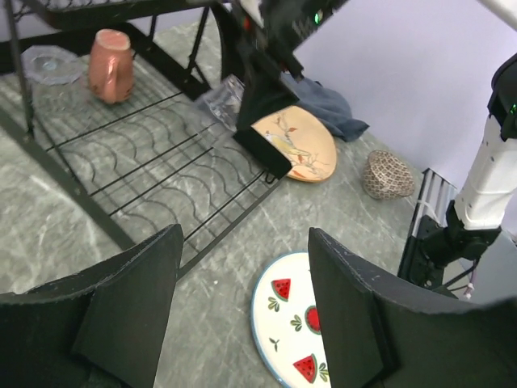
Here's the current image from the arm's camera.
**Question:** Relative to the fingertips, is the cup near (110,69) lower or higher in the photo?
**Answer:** The cup near (110,69) is higher in the photo.

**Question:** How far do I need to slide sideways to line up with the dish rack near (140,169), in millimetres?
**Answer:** 178 millimetres to the left, roughly.

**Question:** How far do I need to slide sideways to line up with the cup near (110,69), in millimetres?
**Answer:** 214 millimetres to the left, roughly.

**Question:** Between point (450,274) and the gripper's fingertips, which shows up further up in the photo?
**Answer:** In the photo, the gripper's fingertips appear further up.

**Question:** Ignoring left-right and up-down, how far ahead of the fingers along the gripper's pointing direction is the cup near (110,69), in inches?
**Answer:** Around 14 inches forward.

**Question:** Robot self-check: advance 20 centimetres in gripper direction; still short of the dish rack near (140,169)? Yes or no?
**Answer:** yes

